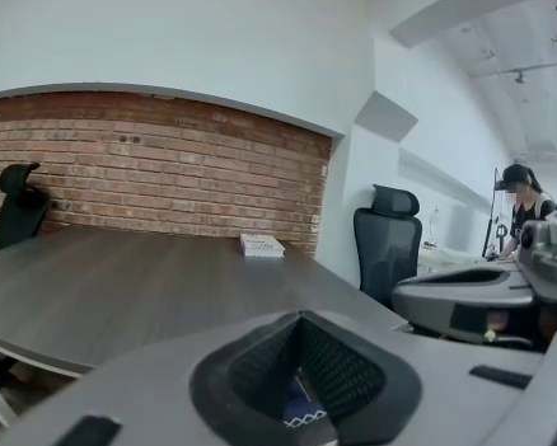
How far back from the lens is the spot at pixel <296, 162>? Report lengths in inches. about 41.3 in
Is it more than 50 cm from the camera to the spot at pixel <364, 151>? yes
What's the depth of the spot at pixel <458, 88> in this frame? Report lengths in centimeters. about 137.2 cm
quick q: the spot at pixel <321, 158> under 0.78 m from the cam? no
